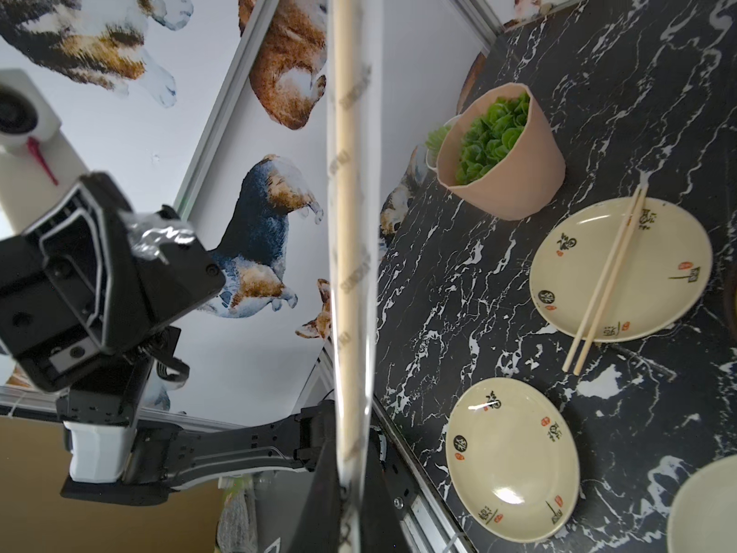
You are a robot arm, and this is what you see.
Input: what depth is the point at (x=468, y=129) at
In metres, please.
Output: ~0.456 m.
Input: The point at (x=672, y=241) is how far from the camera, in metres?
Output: ~0.308 m.
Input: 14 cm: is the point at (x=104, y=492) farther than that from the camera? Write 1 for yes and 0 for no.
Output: 1
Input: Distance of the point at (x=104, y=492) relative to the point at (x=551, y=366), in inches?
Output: ~20.5 in.
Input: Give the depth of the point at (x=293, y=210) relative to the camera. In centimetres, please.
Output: ~63.6 cm.
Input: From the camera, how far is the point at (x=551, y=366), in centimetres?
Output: ~35.9 cm.
